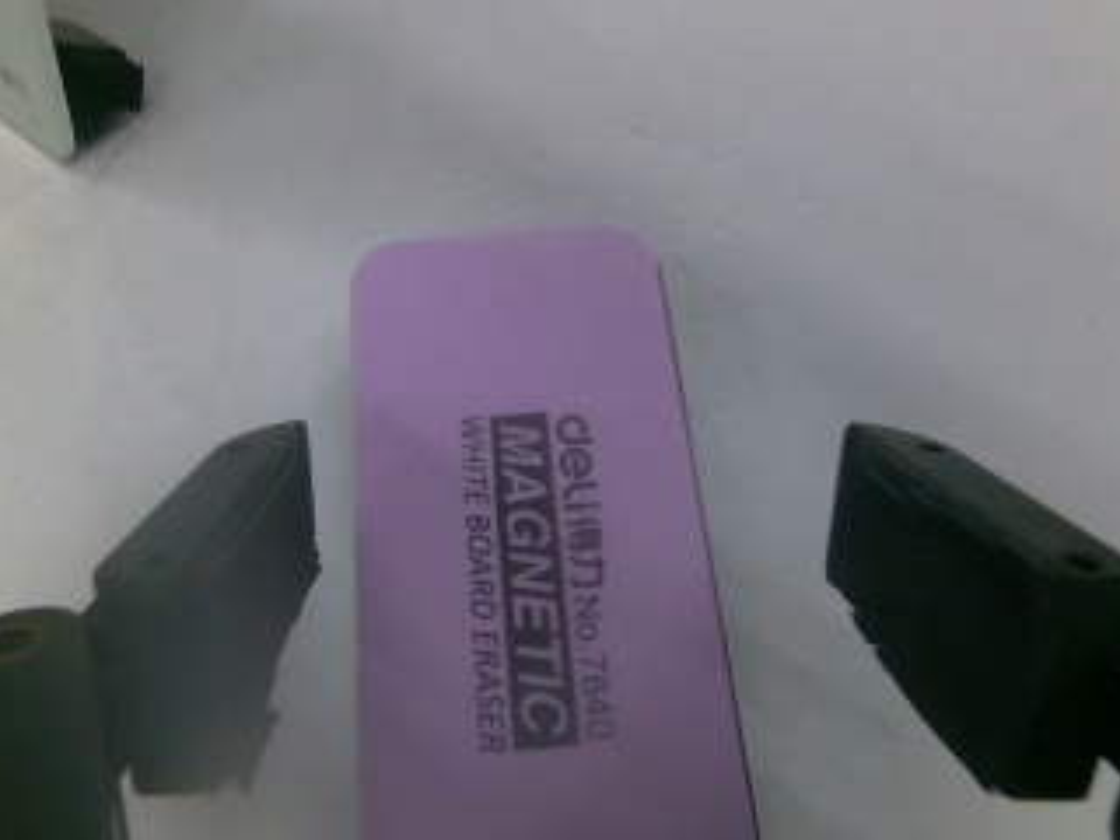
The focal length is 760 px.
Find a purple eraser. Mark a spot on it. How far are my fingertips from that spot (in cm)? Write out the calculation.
Where the fingertips would meet: pixel (563, 463), depth: about 11.2 cm
Purple eraser: pixel (547, 698), depth: about 10.0 cm
Forward = object depth - fingertip depth = 10.0 - 11.2 = -1.2 cm
Right of the fingertips: about -0.3 cm
Down from the fingertips: about 3.0 cm
Total distance = sqrt(forward^2 + right^2 + down^2) = sqrt((-1.2)^2 + (-0.3)^2 + 3.0^2) = 3.2 cm
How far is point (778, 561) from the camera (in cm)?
13.4
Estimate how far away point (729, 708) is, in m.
0.100
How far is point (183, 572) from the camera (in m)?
0.066
